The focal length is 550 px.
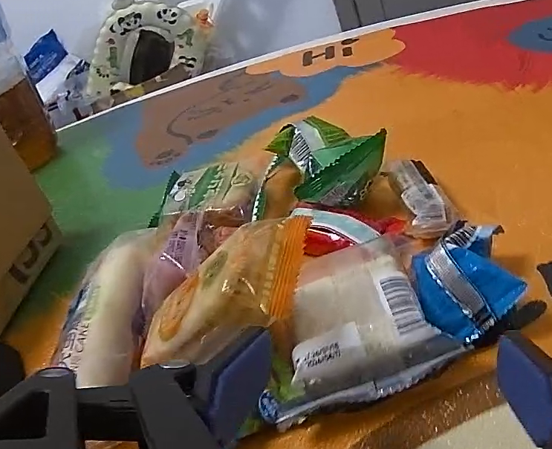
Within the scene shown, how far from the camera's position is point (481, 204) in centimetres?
26.3

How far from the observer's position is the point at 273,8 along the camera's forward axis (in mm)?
1880

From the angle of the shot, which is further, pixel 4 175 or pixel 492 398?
pixel 4 175

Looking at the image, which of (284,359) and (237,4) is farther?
(237,4)

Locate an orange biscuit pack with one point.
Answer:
[225, 296]

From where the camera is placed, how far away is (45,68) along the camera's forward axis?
6.538ft

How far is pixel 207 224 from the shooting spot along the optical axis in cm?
26.9

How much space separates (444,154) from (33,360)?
10.50 inches

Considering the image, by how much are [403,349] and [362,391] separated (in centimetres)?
2.1

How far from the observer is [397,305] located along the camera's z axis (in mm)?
190

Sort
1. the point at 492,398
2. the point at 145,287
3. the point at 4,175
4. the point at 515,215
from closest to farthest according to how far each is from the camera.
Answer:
the point at 492,398
the point at 515,215
the point at 145,287
the point at 4,175

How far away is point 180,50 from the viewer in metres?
1.688

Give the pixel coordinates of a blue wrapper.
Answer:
[462, 291]

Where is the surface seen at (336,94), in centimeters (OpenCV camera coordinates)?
(4.6, -10.2, 42.6)

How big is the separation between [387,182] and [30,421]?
0.743 feet

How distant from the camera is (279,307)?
7.55 inches

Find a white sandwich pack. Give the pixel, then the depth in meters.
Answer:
(358, 318), 0.191 meters

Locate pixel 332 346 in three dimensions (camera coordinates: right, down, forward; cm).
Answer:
(1.9, 4.2, 18.7)

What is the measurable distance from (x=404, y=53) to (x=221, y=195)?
23.3cm

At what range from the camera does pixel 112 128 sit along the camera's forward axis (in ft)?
1.839
